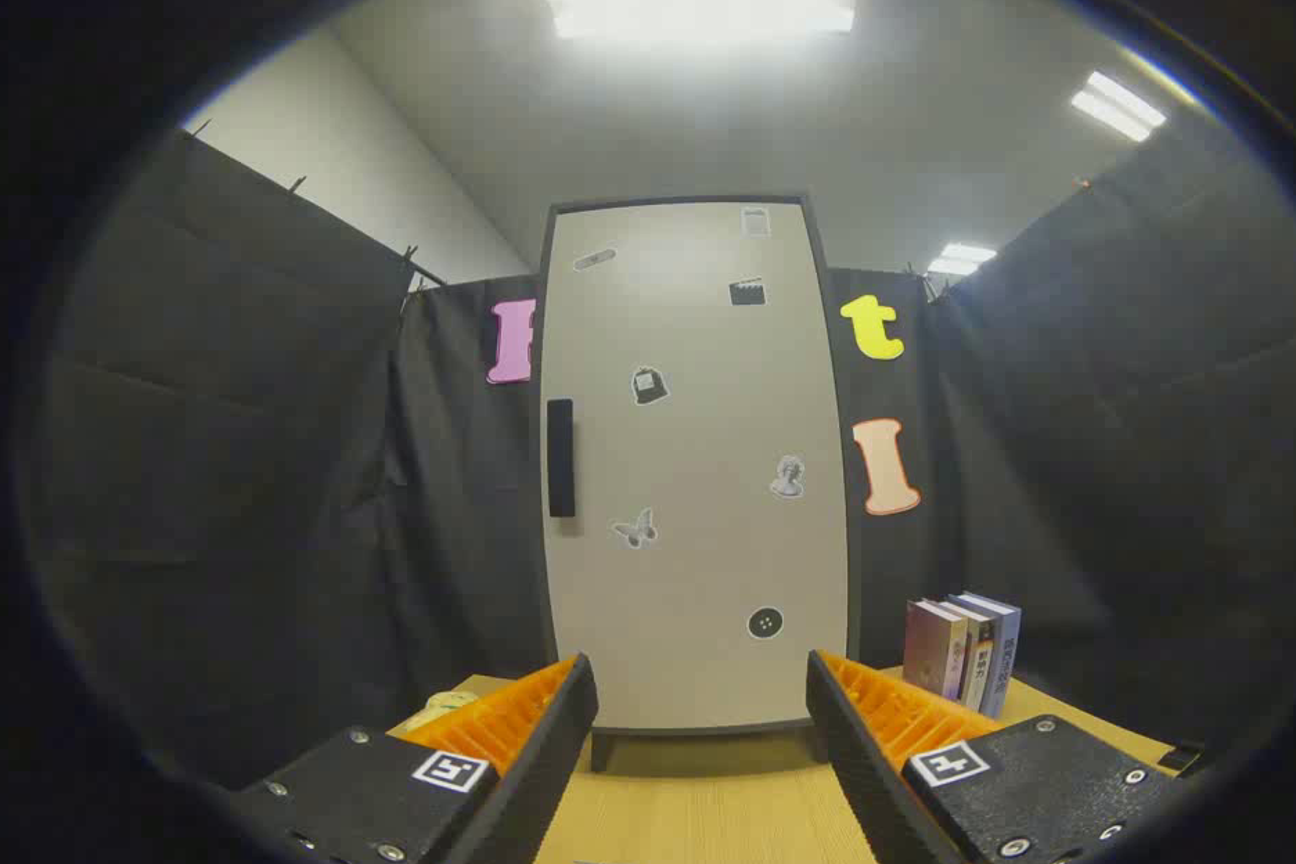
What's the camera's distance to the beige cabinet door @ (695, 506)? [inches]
19.1
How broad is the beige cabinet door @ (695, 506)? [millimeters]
330
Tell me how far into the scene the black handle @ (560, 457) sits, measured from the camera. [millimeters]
477
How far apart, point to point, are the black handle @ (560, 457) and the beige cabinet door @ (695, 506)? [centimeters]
16.0
